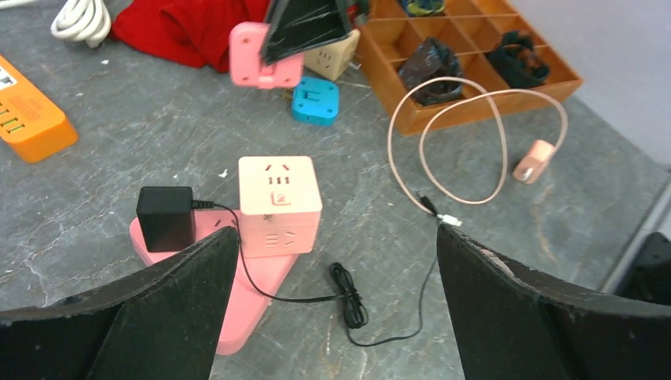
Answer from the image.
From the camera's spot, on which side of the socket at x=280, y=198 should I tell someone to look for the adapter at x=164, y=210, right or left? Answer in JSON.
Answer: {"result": "left"}
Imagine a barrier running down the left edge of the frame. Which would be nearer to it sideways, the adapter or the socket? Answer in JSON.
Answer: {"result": "the adapter"}
